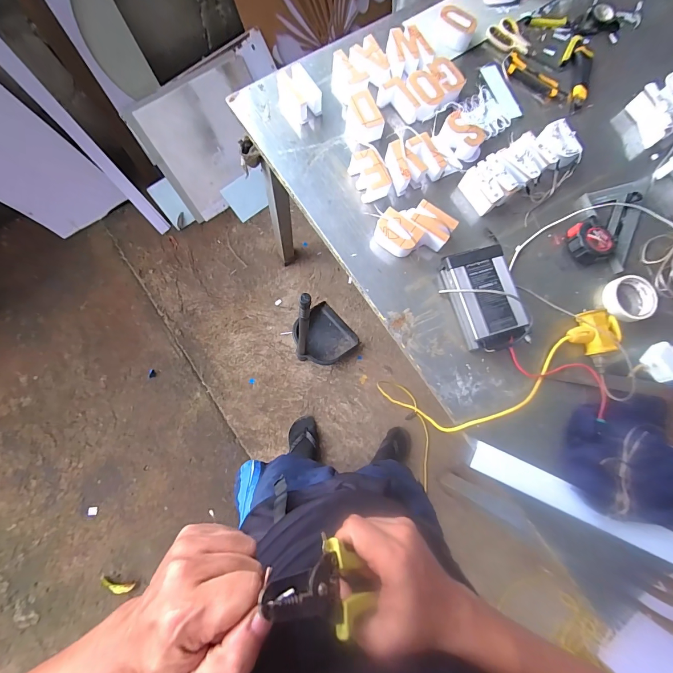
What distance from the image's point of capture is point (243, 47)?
130.3 cm

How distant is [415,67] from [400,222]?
0.39m

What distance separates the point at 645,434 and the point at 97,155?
1.78 m

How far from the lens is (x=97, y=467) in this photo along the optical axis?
1282mm

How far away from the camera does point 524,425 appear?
0.64 m

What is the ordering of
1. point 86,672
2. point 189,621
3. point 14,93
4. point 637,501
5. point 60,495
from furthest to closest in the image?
point 60,495 > point 14,93 > point 637,501 > point 86,672 > point 189,621

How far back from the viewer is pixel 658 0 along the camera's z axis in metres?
0.94

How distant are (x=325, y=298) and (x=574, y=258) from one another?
91.4cm

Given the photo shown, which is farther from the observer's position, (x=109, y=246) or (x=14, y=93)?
(x=109, y=246)

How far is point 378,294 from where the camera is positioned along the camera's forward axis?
680mm

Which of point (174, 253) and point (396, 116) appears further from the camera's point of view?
point (174, 253)

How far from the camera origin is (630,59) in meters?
0.84

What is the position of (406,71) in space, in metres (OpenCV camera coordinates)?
(0.154, -0.584, 0.767)

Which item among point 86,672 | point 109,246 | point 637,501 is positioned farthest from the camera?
point 109,246

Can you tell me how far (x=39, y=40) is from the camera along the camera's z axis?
1.01 meters

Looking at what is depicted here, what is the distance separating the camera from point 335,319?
1417 mm

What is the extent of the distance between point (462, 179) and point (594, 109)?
16.70 inches

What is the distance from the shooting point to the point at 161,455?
1295 millimetres

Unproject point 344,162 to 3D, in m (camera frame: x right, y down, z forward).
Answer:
(0.016, -0.359, 0.721)

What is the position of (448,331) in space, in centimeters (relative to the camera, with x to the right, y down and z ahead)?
(21.5, -0.9, 66.8)

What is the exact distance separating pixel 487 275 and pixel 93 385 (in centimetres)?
142.7

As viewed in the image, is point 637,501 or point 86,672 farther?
point 637,501

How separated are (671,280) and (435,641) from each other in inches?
33.12
